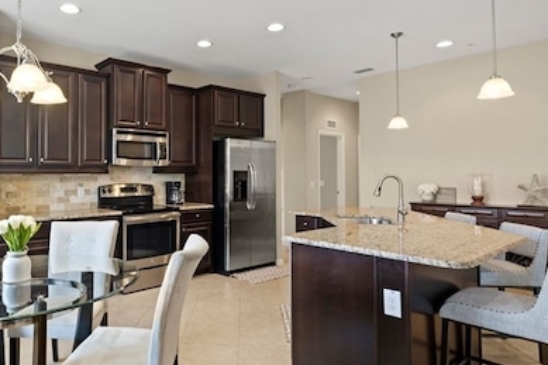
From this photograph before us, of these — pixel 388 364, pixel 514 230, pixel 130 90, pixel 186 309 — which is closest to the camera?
pixel 388 364

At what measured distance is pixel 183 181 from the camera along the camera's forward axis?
5.45m

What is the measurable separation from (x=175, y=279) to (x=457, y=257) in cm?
125

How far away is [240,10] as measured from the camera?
3498mm

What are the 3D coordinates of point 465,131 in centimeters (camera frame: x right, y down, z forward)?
(241, -66, 556)

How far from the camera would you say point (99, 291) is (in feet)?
5.63

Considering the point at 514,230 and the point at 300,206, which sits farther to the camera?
the point at 300,206

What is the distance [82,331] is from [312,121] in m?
6.30

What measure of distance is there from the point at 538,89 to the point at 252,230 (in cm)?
373

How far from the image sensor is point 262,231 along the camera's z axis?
547 cm

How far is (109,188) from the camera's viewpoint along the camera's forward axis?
4481 millimetres

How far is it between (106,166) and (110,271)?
2.46m

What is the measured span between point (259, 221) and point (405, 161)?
91.1 inches

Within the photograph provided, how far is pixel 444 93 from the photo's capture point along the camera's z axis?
5695 millimetres

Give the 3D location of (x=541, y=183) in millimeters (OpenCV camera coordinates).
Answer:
(2980, 20, 5061)

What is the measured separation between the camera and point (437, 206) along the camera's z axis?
5285 mm

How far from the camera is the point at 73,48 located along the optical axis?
413cm

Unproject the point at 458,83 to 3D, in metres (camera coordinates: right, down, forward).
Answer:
(2.33, -1.29, 5.59)

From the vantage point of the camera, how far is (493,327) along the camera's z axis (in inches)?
80.7

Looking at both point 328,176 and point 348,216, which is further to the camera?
point 328,176

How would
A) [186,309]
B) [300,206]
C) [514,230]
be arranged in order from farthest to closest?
1. [300,206]
2. [186,309]
3. [514,230]

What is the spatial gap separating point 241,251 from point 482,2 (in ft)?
11.9
